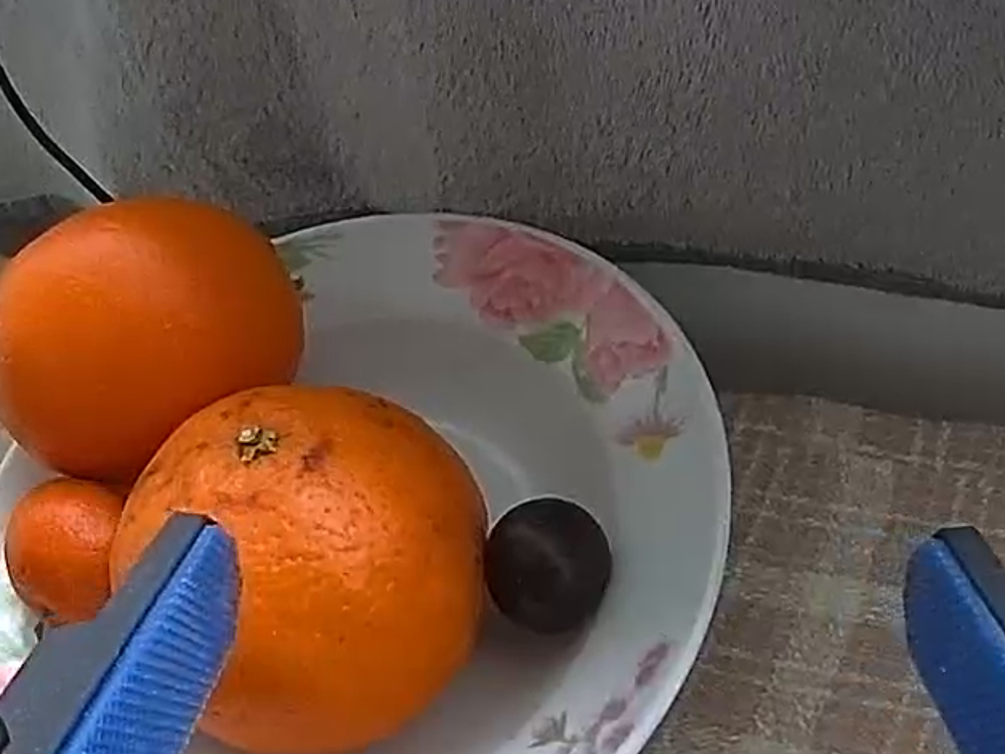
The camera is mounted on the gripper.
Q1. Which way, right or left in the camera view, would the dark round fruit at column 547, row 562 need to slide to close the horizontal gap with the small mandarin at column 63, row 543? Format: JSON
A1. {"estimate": "left"}

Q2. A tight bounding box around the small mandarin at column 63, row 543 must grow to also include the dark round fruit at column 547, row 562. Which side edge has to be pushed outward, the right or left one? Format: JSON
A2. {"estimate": "right"}

